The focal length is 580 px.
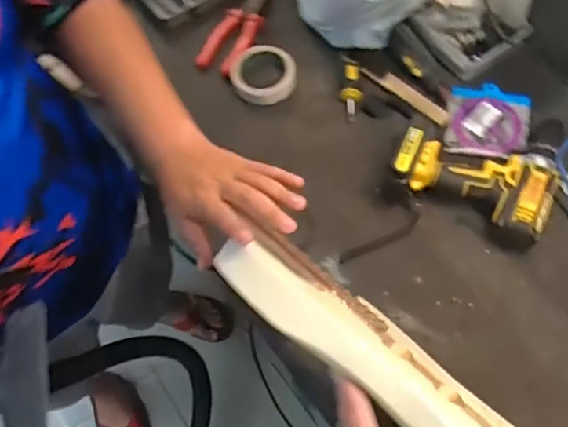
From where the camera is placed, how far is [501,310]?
71.1 centimetres

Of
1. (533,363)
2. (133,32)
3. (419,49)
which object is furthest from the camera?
(419,49)

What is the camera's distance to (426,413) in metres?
0.416

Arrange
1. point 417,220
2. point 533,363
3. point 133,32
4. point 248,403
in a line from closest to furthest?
point 133,32 < point 533,363 < point 417,220 < point 248,403

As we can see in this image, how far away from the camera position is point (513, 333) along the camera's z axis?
2.303ft

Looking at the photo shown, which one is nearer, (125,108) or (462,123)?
(125,108)

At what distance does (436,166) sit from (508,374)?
10.56 inches

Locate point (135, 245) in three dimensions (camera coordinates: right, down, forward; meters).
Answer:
(-0.217, 0.046, 0.840)

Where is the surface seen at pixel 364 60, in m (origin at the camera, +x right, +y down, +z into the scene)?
(0.125, -0.238, 0.897)

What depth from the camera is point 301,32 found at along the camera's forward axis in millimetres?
942

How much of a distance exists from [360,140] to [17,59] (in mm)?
477

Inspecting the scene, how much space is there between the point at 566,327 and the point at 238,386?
935mm

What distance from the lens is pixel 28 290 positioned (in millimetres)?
599

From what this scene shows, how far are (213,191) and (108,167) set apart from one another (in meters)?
0.267

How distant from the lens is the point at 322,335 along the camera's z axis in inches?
18.25

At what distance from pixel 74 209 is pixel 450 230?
47.1cm

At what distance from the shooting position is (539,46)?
0.850 meters

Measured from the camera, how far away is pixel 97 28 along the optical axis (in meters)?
0.574

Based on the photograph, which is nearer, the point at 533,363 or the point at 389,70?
the point at 533,363

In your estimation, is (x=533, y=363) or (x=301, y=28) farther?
(x=301, y=28)

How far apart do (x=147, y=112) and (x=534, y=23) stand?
23.06 inches

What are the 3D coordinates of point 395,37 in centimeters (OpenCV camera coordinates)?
(17.2, -27.2, 88.8)

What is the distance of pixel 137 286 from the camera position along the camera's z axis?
0.956m
